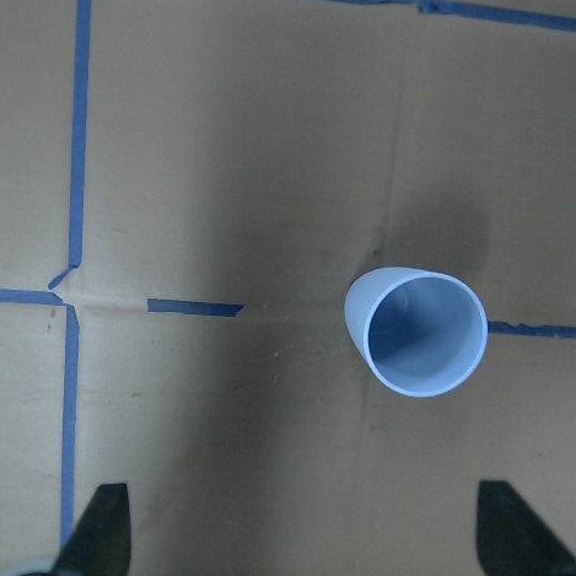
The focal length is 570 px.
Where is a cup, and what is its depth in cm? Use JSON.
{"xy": [415, 321], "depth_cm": 44.0}
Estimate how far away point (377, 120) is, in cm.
43.0
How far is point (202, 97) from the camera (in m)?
0.42
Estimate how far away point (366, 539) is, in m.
0.48
